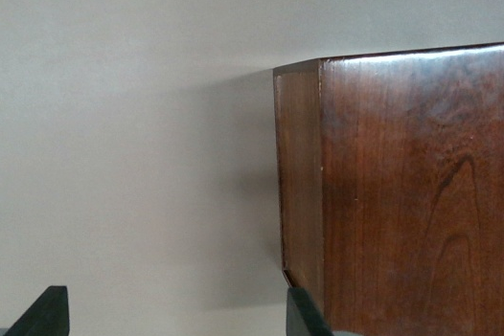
fingertip-to-box at (408, 202) distance: 13.3 in.
